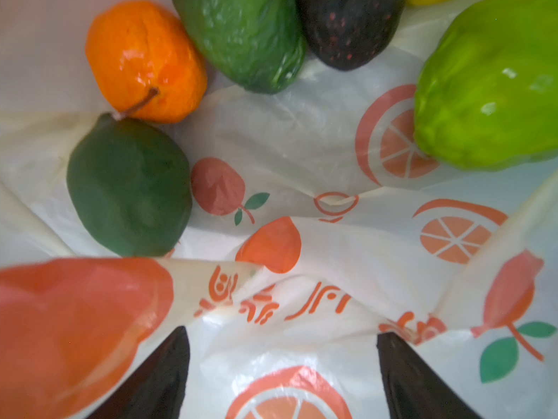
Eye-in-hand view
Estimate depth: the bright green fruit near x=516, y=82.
Close to 9.2cm.

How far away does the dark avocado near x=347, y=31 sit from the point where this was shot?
Maybe 11.1cm.

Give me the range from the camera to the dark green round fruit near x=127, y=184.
Maybe 13.4cm.

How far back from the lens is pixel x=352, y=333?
Close to 18.5cm.

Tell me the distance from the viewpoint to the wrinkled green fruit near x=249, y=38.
The wrinkled green fruit near x=249, y=38 sits about 11.2cm away.

